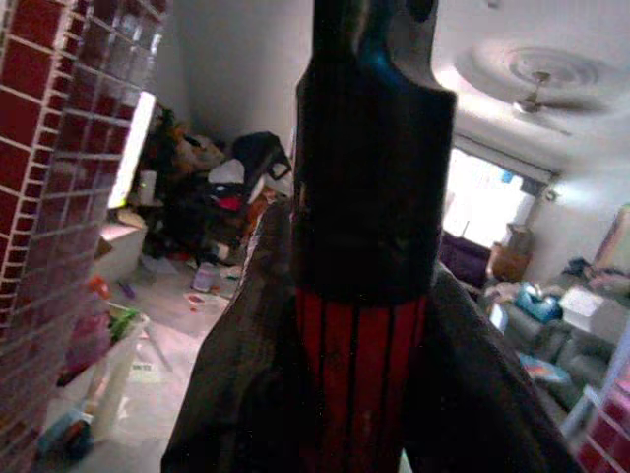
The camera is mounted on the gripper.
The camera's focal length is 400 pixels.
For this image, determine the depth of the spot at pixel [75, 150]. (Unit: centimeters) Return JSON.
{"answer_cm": 49.3}

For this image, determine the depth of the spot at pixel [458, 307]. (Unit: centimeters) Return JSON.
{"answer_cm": 6.3}

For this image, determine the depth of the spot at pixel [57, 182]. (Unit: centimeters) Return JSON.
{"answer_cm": 48.2}

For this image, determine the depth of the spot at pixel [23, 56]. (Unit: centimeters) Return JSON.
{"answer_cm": 41.6}

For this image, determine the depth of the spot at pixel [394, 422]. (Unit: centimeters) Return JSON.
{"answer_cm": 6.4}

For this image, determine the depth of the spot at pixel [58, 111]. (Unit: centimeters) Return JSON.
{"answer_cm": 44.1}

